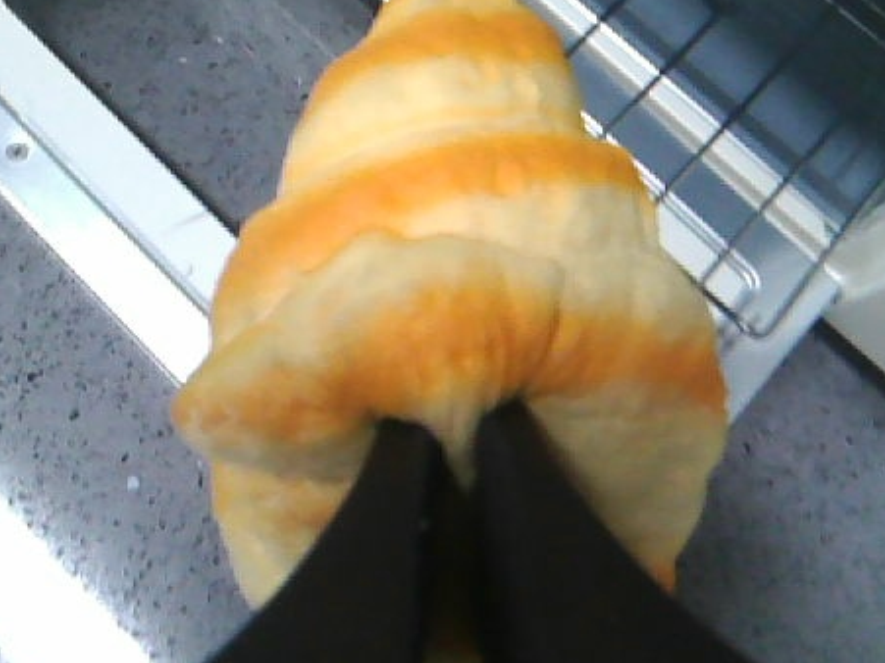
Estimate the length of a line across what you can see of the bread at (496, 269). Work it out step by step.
Actual span ≈ 6.2 cm
Opposite edges: (220, 282), (673, 262)
Span in pixels = √((673 − 220)² + (282 − 262)²) = 453 px
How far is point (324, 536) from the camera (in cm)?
8.5
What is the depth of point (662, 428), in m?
0.127
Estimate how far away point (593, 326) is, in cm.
11.9
